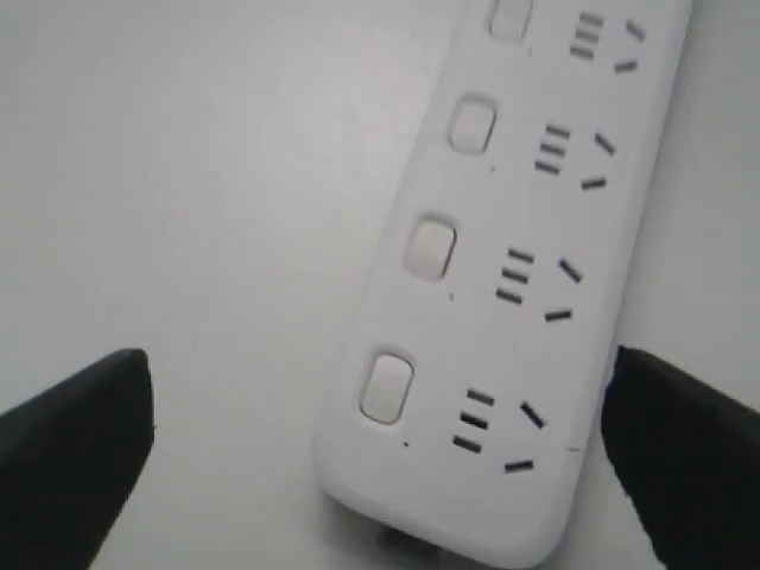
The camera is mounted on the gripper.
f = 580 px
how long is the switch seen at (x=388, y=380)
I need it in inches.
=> 0.7 inches
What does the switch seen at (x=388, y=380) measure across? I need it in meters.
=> 0.011 meters
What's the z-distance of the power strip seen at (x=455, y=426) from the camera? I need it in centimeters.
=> 16.4 centimeters
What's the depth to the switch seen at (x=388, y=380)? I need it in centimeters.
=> 16.9 centimeters
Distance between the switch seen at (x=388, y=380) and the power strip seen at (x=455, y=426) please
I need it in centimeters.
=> 2.3 centimeters
